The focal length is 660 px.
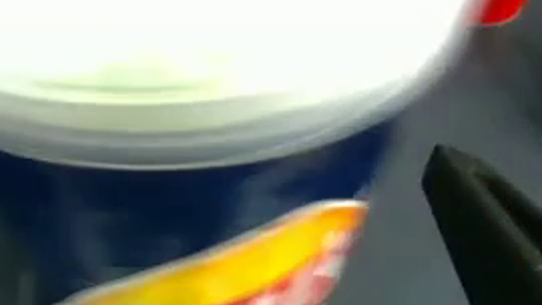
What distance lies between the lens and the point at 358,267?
28.6cm

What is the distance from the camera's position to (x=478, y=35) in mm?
409

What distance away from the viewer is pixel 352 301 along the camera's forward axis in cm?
27.5

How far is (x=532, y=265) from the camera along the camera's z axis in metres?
0.104

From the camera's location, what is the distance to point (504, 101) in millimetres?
374

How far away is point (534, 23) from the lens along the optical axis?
42.4 centimetres

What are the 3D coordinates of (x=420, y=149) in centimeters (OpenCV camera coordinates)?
(7.0, 0.0, 34.1)

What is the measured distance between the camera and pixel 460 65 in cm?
38.9

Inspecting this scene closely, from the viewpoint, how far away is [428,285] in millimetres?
287

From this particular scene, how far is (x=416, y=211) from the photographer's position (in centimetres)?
31.3
